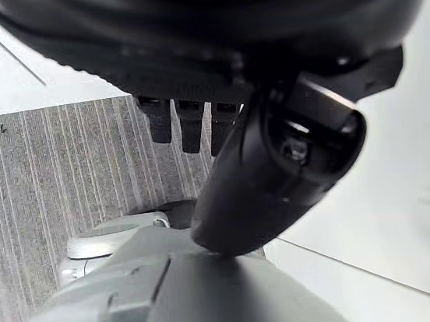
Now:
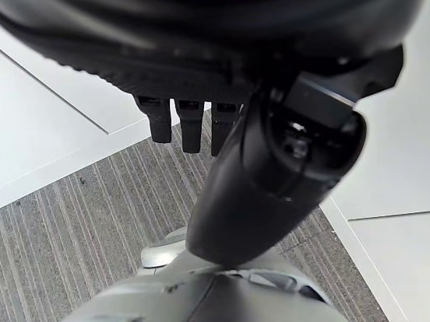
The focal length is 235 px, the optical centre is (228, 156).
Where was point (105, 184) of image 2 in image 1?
[31, 140]
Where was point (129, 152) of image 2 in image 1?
[69, 111]
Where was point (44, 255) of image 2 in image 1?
out of view
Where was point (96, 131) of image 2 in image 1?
[30, 80]
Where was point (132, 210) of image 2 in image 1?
[58, 177]
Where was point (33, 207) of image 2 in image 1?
out of view
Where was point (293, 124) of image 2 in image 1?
on the gripper
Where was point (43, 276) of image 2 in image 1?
out of view
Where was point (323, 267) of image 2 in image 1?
hidden
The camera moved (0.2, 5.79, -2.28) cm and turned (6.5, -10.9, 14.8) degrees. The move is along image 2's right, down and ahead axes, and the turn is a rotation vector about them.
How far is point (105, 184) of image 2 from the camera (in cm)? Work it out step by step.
Same point in image 1: (31, 140)
Lens distortion: small
Corrected for the turn = (31, 140) rotated by (-6.5, 10.9, -14.8) degrees = (101, 207)
Parallax in y = 207 − 184 = 23 px
Pixels from centre = 207 − 156 = 51 px
Depth = (focal length × move down − pixels from centre × move ahead) ÷ parallax = (235 × 5.79 − 51 × (-2.28)) ÷ 23 = (1360.65 − (-116.28)) ÷ 23 = 1476.93 ÷ 23 = 64.2 cm
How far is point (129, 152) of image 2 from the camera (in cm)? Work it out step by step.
Same point in image 1: (69, 111)
Lens distortion: small
Corrected for the turn = (69, 111) rotated by (-6.5, 10.9, -14.8) degrees = (126, 173)
Parallax in y = 173 − 152 = 21 px
Pixels from centre = 173 − 156 = 17 px
Depth = (focal length × move down − pixels from centre × move ahead) ÷ parallax = (235 × 5.79 − 17 × (-2.28)) ÷ 21 = (1360.65 − (-38.76)) ÷ 21 = 1399.41 ÷ 21 = 66.6 cm
